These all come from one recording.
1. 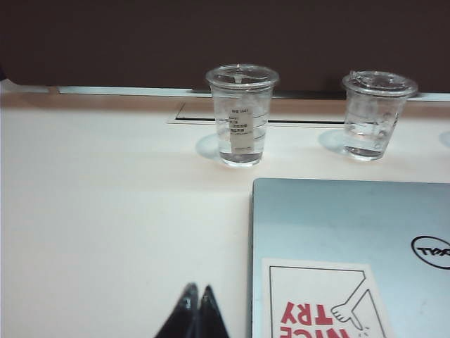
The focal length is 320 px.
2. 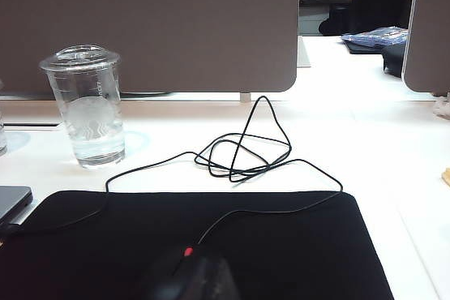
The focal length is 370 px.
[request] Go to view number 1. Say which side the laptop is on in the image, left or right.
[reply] Right
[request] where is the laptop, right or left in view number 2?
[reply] Left
